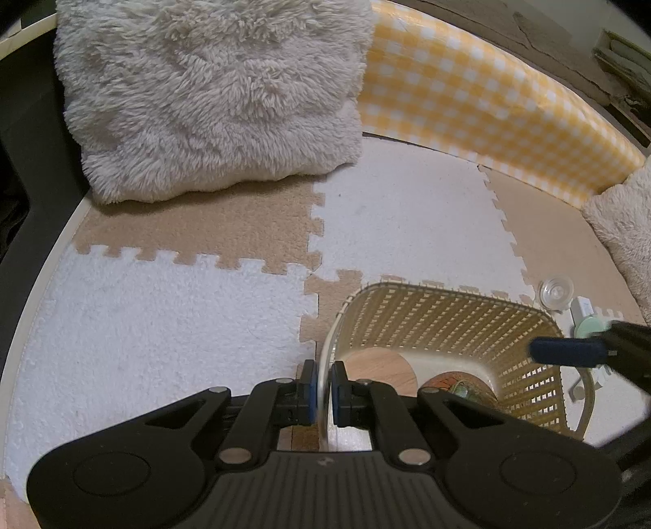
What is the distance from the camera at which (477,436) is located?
60 mm

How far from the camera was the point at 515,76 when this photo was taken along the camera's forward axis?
0.30m

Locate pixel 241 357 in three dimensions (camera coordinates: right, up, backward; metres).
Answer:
(-0.069, -0.052, -0.243)

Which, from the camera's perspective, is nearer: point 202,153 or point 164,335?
point 164,335

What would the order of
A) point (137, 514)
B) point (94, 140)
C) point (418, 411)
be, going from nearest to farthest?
point (137, 514), point (418, 411), point (94, 140)

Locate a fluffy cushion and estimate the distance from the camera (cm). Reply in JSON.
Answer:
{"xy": [212, 94], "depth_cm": 22.1}

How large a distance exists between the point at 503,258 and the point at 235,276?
33.5cm

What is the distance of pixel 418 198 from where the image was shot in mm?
386

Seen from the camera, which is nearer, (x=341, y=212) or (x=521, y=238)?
(x=341, y=212)

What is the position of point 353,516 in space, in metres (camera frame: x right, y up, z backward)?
(0.005, -0.038, -0.042)

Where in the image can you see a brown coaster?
(455, 385)

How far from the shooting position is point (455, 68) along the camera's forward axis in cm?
31.4

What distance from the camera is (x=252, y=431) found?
2.73 inches

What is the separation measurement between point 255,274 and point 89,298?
0.18 m

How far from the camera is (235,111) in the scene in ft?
0.80

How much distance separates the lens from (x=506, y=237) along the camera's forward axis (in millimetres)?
382

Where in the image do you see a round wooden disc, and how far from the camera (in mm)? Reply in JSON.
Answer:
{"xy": [382, 364], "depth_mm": 238}

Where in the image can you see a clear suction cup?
[555,291]

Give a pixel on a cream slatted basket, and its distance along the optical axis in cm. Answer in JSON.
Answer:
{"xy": [443, 318], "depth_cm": 21.4}

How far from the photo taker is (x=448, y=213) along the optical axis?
0.38 meters

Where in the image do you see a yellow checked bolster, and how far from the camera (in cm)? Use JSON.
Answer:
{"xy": [488, 85], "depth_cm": 32.3}

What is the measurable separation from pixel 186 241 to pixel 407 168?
12.95 inches

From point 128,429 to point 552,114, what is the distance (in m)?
0.60
